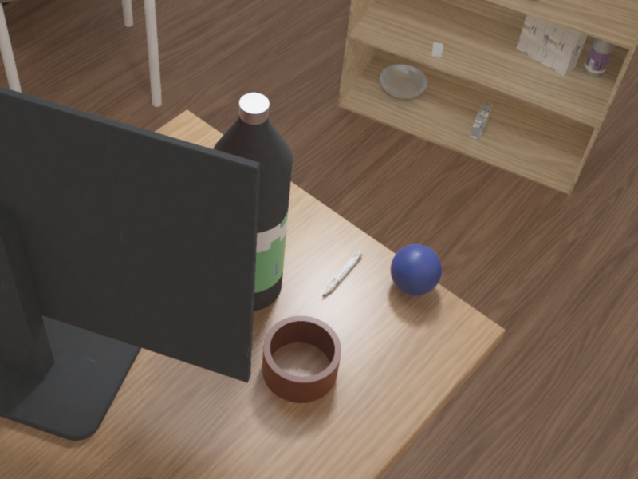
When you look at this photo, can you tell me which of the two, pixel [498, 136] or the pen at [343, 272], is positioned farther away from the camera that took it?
pixel [498, 136]

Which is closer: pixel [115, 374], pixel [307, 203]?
pixel [115, 374]

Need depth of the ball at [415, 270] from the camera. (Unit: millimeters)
1130 millimetres

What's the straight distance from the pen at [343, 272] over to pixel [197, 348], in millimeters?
298 millimetres

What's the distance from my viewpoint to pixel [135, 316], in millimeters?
929 millimetres

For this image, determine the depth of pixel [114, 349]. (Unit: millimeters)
1079 millimetres

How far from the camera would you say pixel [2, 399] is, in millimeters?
1027 millimetres

